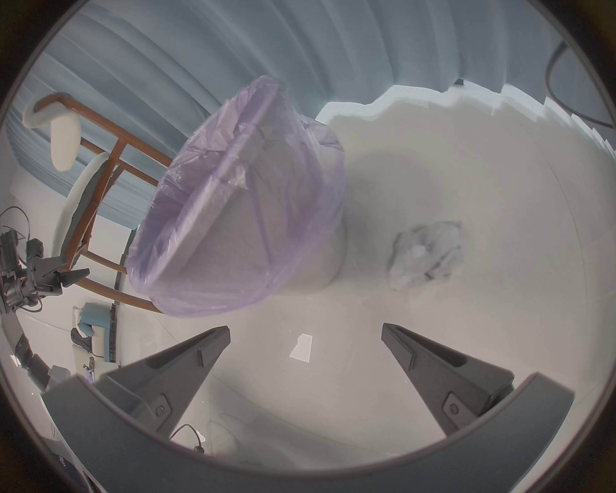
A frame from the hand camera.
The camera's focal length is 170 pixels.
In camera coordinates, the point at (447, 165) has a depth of 226 millimetres.
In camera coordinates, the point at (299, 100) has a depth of 350 millimetres.
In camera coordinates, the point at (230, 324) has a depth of 348 millimetres.
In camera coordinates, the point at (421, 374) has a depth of 54 millimetres.
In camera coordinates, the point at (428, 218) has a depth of 223 millimetres.
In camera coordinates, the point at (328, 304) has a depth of 259 millimetres.
